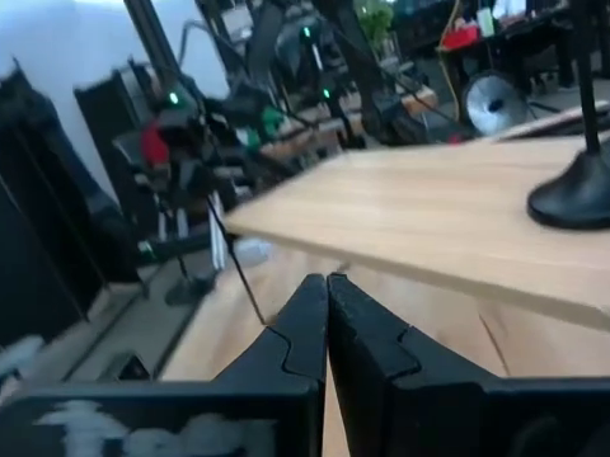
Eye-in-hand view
Operator: Estimate the real-world distance between the point at [567, 98] and the point at [13, 243].
Robot: 4.17m
Operator: How far is the point at [385, 392] to the point at [220, 340]?
Robot: 0.48m
Operator: If I'm looking through this camera, how far away is the point at [385, 392]?
Robot: 0.06m
Operator: Tell me whether the point at [409, 36] is closer to the camera than the point at [567, 98]. Return a boolean.
Robot: false
Operator: How far into the scene is the point at [23, 55], counting from the camera?
Robot: 2.98m
Operator: Looking at this photo, is the point at [220, 340] or the point at [554, 363] farther from where the picture was taken?
Robot: the point at [220, 340]
Operator: How long would a straight line from the point at [23, 55] to the point at [409, 36] be?
Robot: 3.23m
Operator: How far away from the viewer does the point at [13, 243] sit?
Robot: 2.65m
